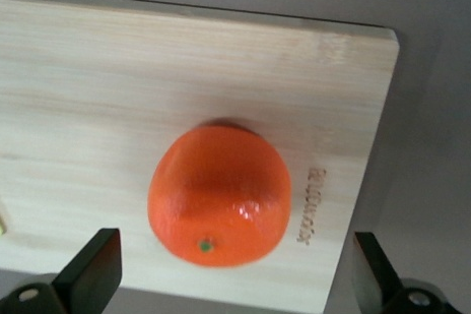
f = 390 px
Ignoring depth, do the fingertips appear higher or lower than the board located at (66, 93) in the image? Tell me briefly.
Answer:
The fingertips are lower in the image.
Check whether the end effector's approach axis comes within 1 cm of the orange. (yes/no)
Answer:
no
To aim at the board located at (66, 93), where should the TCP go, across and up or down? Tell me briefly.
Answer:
Jog 10.0 cm to the left and 6.3 cm up.
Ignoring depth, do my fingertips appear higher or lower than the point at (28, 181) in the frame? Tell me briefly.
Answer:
The fingertips are lower in the frame.
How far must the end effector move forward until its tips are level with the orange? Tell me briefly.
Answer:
About 1.8 cm.
